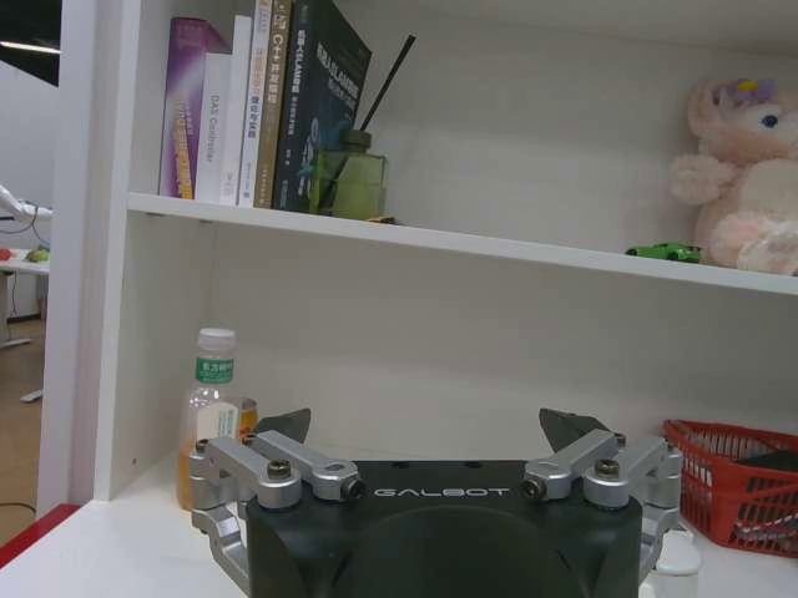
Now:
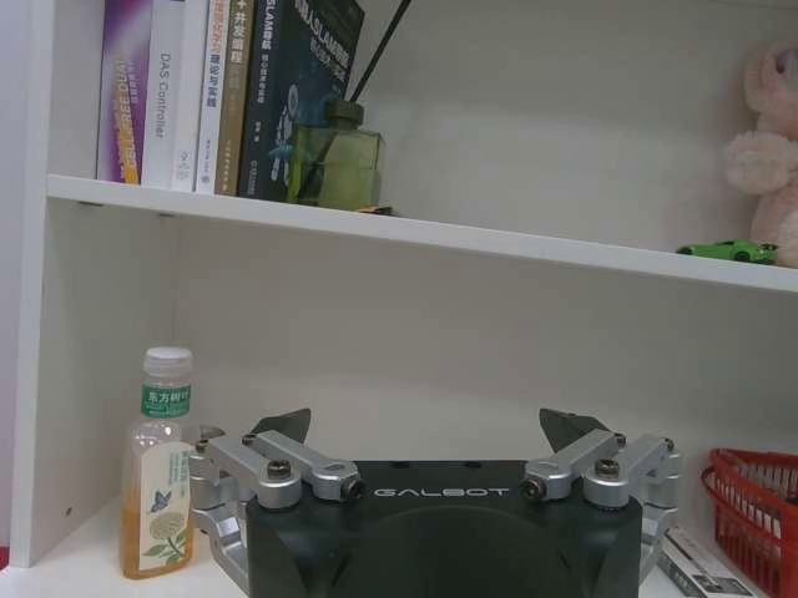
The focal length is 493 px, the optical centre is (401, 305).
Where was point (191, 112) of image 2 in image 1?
[235, 142]
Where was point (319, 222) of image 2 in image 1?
[338, 229]
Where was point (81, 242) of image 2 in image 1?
[147, 244]
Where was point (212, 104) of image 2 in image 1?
[252, 135]
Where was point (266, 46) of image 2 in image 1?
[295, 90]
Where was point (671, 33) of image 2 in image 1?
[628, 69]
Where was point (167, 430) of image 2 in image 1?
[216, 394]
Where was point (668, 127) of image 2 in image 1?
[627, 147]
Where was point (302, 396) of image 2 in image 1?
[317, 375]
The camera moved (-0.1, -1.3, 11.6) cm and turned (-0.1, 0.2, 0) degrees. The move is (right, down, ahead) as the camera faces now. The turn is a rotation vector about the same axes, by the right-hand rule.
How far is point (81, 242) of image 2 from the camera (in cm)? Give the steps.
In image 1: (147, 244)
Lens distortion: small
Without the rotation = (147, 244) rotated by (0.1, -0.2, 0) degrees = (145, 243)
Disparity in x = 145 - 81 = 64 px
Pixels from centre = 145 - 401 = -256 px
Depth = (focal length × move right - pixels from centre × move ahead) / disparity = (493 × (-0.1) - (-256) × 11.6) / 64 = (-49.3 - (-2969.6)) / 64 = 2920.3 / 64 = 45.6 cm
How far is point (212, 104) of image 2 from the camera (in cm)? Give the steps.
In image 1: (252, 135)
Lens distortion: small
Without the rotation = (252, 135) rotated by (0.1, -0.2, 0) degrees = (250, 134)
Disparity in x = 250 - 212 = 38 px
Pixels from centre = 250 - 401 = -151 px
Depth = (focal length × move right - pixels from centre × move ahead) / disparity = (493 × (-0.1) - (-151) × 11.6) / 38 = (-49.3 - (-1751.6)) / 38 = 1702.3 / 38 = 44.8 cm
